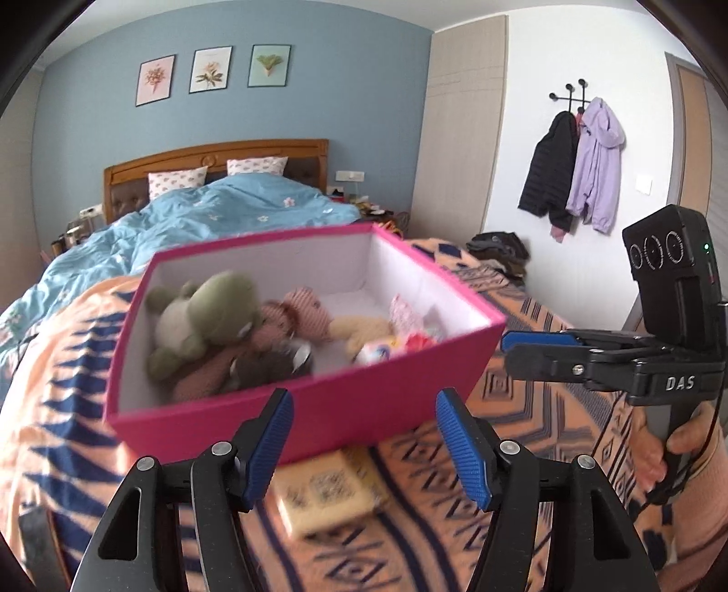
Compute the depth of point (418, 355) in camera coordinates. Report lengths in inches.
approximately 6.8 in

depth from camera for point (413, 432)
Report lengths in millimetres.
approximately 240 mm

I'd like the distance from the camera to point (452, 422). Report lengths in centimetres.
approximately 9.2 cm

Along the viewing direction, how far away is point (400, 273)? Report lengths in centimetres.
approximately 34.0 cm

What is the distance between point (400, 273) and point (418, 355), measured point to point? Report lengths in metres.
approximately 0.185 m

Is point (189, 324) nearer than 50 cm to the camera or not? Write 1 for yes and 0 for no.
1

